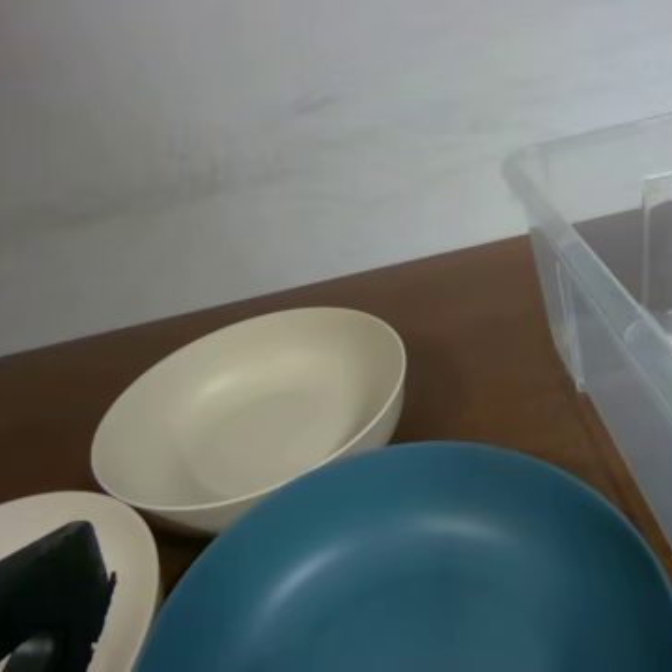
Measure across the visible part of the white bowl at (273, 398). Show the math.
Real size ≈ 19.4 cm
Edges: (106, 488), (397, 336)
Size in the image = √((397 - 106)² + (488 - 336)²) = 328 px
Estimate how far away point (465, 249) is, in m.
0.616
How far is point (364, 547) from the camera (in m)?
0.299
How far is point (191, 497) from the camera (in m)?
0.374
